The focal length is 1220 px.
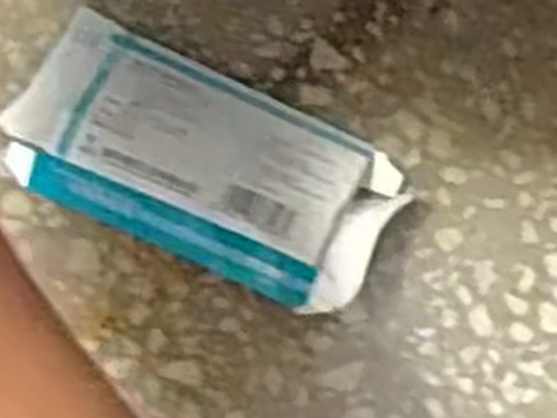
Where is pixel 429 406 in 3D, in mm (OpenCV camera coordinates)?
(55, 72, 452)

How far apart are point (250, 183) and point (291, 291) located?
0.143 feet

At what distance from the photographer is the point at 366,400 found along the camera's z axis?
45.0 centimetres

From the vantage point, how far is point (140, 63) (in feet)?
1.592

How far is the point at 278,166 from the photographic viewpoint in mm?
464

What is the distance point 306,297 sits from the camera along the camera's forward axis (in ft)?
1.459

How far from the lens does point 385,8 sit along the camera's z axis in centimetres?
51.6

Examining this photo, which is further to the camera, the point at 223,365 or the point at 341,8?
the point at 341,8

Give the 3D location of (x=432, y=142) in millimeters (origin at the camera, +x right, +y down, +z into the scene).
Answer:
(62, -26, 492)

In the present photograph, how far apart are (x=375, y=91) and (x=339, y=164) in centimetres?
4.5

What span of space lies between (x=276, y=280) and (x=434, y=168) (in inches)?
3.37

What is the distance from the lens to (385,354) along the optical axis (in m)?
0.459

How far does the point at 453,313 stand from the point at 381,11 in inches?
5.25

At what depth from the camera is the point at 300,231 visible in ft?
1.478

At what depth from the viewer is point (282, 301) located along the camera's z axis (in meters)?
0.451

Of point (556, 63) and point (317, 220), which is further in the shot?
point (556, 63)

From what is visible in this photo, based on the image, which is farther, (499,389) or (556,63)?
(556,63)

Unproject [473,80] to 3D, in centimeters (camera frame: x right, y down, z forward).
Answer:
(8.0, -5.3, 50.9)

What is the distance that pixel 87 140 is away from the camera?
18.14 inches

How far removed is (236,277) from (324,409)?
0.059 metres

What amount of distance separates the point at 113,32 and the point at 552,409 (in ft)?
0.739
